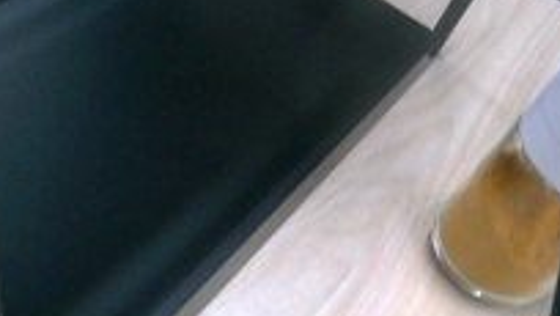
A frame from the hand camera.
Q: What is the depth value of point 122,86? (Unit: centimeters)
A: About 31.2 cm.
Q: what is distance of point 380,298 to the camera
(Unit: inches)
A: About 11.3 in.
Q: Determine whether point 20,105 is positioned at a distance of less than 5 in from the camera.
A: Nope.
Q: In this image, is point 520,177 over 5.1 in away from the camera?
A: Yep.
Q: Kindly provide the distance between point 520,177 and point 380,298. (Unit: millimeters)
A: About 86 mm.
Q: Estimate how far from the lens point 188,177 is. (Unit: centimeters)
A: About 28.8 cm.
